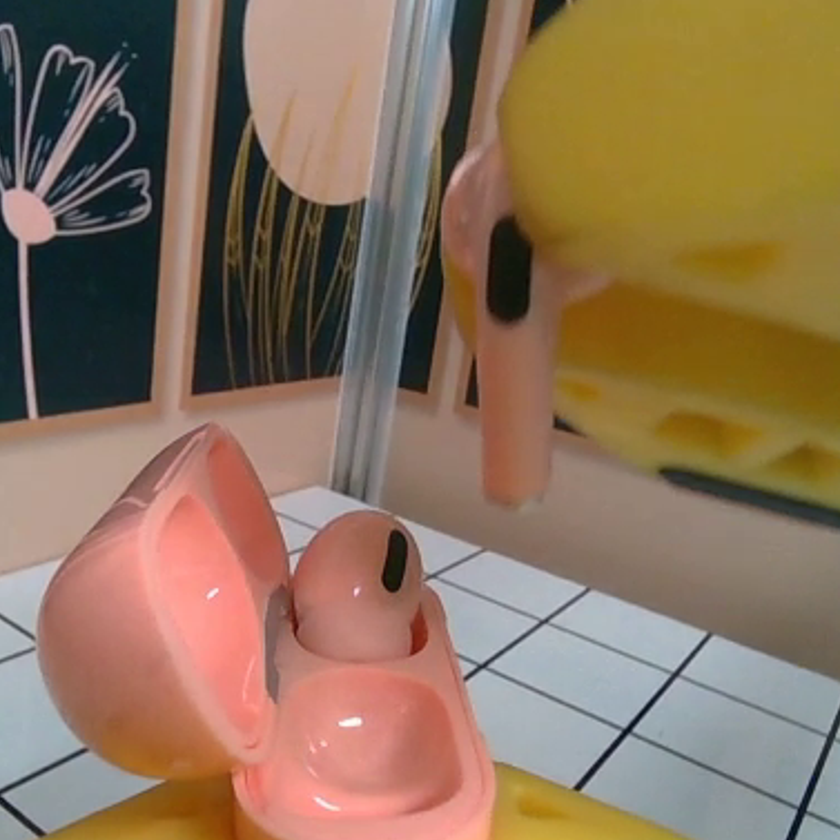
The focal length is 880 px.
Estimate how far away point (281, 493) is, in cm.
86.3
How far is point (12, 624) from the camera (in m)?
0.560
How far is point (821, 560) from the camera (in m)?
0.684
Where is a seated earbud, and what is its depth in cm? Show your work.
Position in the image: (357, 589)
Edges: (292, 585), (422, 585)
Apparent size = 422 - 292 = 130 px
Actual size ≈ 1.4 cm
Distance = focal length · actual size / apparent size = 880 · 1.4 / 130 = 9.5 cm
